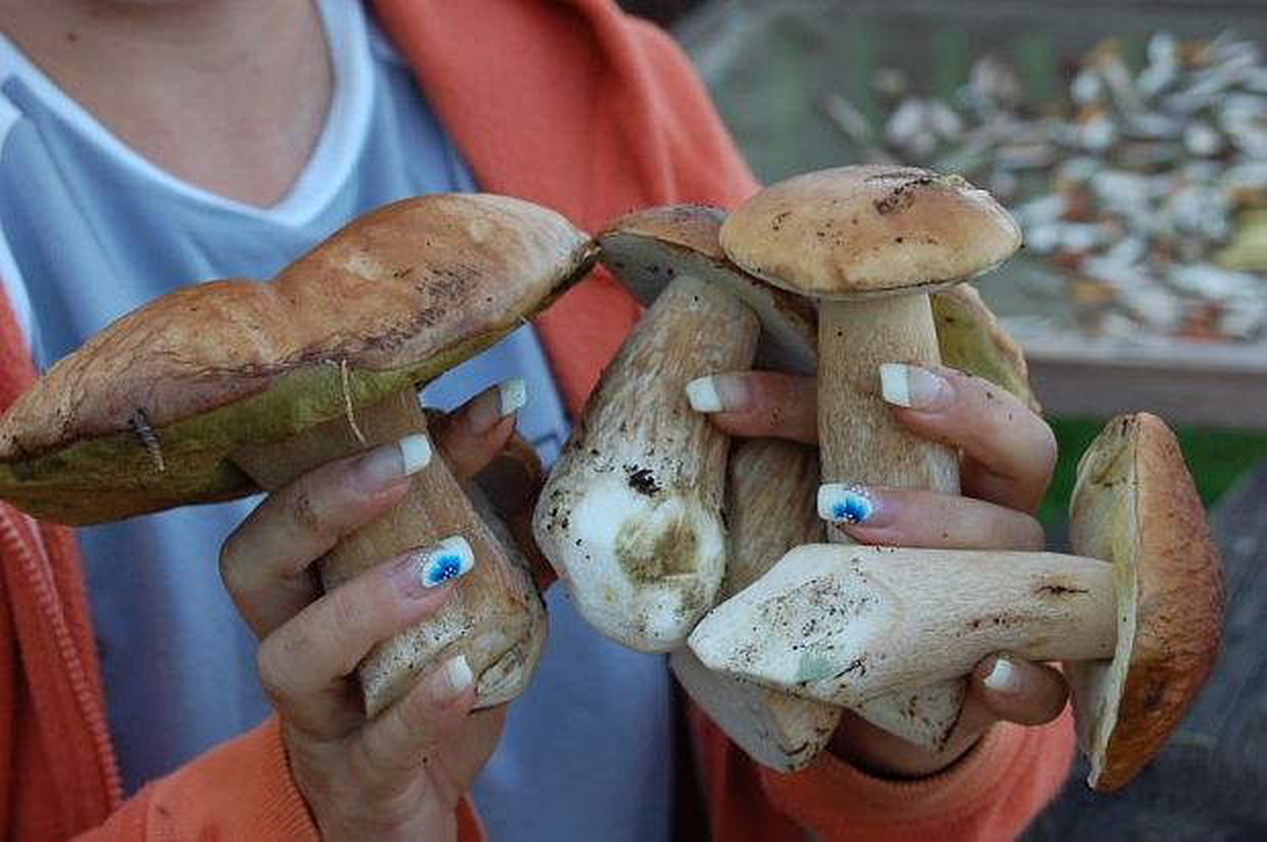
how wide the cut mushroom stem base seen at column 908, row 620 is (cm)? 3 cm.
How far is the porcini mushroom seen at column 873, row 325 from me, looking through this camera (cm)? 56 cm.
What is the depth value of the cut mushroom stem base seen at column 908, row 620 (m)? 0.55 m.
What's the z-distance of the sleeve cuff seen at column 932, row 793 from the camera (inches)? 27 in.
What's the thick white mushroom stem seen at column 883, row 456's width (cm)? 3 cm.
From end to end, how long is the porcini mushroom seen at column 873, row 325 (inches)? 5 in.
